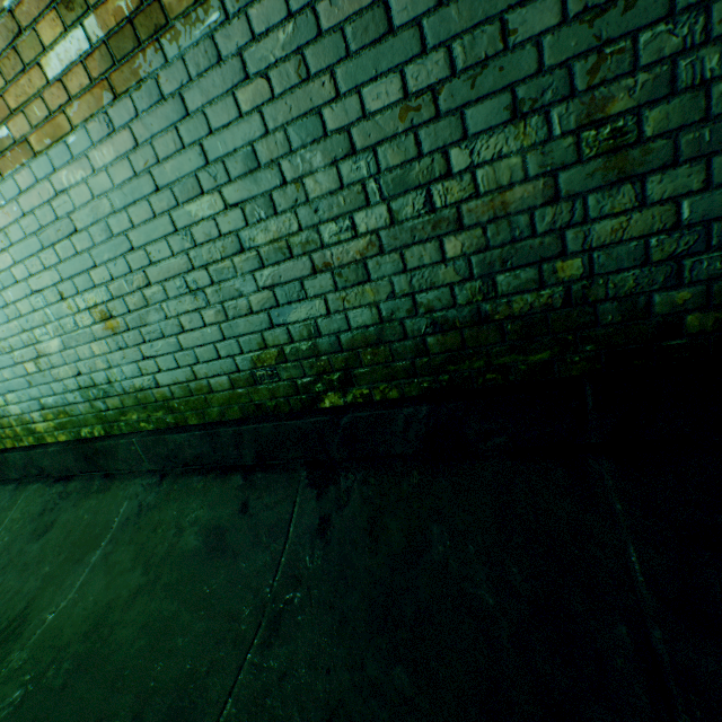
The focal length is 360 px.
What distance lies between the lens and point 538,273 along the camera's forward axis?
4.26 ft

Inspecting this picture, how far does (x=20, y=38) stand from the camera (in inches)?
60.9

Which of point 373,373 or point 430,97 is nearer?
point 430,97

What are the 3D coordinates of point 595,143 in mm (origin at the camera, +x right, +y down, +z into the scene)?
(721, -669, 1111)

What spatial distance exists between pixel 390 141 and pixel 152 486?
2241 millimetres

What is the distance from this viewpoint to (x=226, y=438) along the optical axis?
201cm

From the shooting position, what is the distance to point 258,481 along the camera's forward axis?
1.86 m

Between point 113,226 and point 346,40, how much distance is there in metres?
1.40

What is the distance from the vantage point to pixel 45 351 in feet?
7.89

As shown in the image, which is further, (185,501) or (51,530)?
(51,530)

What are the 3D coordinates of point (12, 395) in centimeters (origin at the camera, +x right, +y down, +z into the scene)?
(-265, 26, 275)

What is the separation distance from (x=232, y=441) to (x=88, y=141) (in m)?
1.59

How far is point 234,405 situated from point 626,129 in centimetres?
203

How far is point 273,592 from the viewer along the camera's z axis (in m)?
1.45

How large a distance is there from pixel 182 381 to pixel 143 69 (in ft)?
4.79

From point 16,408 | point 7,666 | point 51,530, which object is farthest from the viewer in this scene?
point 16,408

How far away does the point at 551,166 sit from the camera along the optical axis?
1.17m

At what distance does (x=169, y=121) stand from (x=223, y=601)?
6.63 feet

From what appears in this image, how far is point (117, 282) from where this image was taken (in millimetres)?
1960

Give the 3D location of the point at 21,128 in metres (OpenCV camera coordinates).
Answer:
(-1.64, -1.12, 1.74)

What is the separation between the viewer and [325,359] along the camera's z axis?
5.68 ft

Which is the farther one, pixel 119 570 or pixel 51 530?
pixel 51 530

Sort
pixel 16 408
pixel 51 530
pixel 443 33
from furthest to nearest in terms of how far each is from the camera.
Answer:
pixel 16 408, pixel 51 530, pixel 443 33
